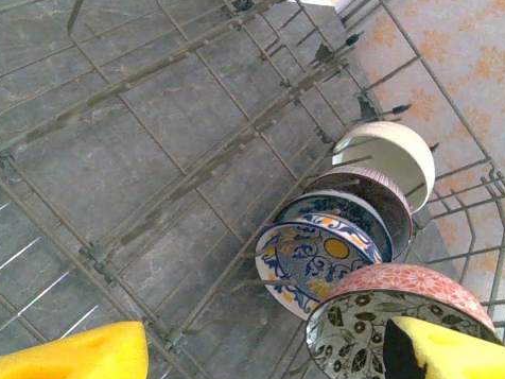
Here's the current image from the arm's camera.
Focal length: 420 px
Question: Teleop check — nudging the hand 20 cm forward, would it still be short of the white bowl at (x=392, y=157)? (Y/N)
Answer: Y

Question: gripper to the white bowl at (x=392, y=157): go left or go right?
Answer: I'm going with right.

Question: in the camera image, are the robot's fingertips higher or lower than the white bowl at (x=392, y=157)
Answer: In the camera image, the robot's fingertips appear lower than the white bowl at (x=392, y=157).

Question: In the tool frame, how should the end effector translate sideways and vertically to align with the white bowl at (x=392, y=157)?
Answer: You'd move 13.3 cm to the right and 9.1 cm down.

